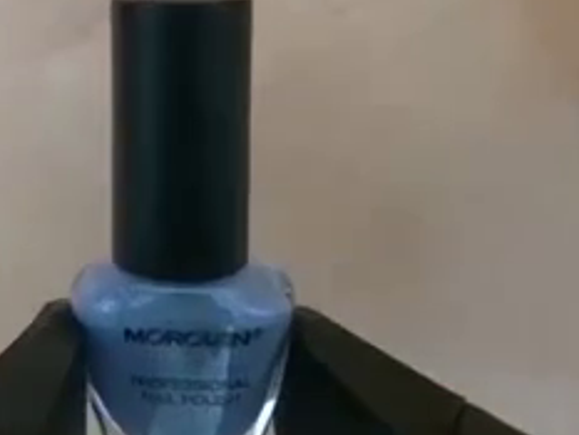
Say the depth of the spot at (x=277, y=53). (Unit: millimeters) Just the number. 133
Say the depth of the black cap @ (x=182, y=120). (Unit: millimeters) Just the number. 87
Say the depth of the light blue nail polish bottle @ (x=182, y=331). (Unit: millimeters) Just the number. 91
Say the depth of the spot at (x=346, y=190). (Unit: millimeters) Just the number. 137
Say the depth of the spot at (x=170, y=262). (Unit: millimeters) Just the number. 92
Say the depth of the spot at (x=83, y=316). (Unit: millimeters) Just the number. 93
